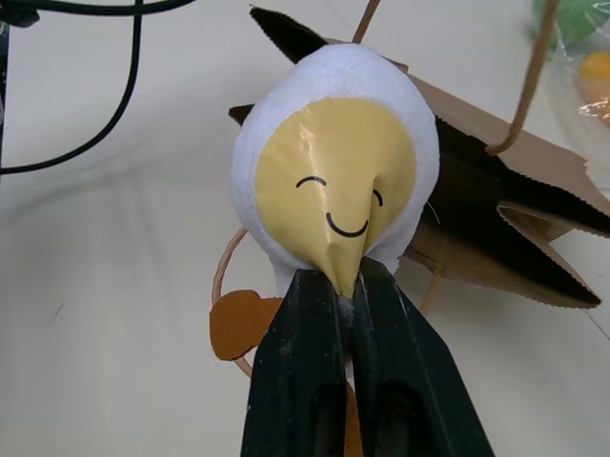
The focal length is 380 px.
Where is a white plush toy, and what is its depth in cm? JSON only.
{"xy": [335, 170], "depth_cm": 8.2}
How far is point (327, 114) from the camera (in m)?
0.086
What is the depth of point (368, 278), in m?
0.076
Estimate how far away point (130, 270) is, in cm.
28.0
